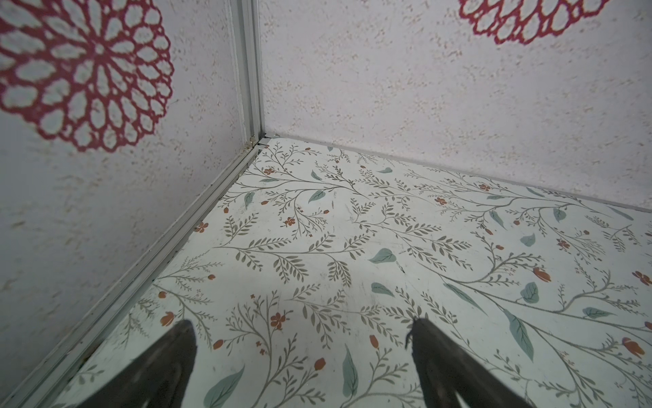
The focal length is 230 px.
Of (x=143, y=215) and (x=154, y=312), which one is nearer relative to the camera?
(x=154, y=312)

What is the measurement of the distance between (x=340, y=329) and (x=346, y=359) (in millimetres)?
22

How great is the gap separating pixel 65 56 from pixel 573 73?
1.901 ft

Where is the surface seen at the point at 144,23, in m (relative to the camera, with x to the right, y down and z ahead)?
(-0.168, -0.173, 0.238)

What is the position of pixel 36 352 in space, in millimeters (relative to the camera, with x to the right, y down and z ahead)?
(-245, 128, 207)

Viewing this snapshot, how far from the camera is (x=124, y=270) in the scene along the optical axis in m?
0.28

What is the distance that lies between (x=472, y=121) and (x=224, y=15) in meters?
0.42

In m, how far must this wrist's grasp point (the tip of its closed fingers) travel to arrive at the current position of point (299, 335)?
0.12

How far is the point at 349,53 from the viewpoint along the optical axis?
0.37 m

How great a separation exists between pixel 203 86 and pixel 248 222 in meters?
0.20

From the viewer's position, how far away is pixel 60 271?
0.708 ft

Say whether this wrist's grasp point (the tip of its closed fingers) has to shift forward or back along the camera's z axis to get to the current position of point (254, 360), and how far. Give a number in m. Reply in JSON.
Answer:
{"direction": "forward", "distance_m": 0.090}

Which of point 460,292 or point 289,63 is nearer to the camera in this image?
point 460,292

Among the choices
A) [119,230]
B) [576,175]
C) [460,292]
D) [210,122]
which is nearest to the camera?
[460,292]

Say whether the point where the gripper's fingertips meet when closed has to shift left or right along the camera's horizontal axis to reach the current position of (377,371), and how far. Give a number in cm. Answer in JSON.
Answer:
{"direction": "right", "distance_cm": 5.7}

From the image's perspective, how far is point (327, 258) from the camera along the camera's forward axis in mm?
257

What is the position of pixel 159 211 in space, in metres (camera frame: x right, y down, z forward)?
(-0.198, 0.013, 0.310)

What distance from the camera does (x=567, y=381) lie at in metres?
0.18

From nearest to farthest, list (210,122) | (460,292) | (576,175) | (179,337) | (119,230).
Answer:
(179,337) < (460,292) < (119,230) < (210,122) < (576,175)

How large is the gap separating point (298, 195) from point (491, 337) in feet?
0.82

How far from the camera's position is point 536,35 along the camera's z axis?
304 mm

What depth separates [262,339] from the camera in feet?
0.64

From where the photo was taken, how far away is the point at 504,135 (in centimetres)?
38.0

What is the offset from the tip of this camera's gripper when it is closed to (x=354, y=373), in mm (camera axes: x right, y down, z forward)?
(38, 76, 87)

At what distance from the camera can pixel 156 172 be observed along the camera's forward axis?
0.29 m

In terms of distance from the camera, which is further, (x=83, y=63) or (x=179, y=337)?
(x=83, y=63)

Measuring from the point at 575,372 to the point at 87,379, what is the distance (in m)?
0.39
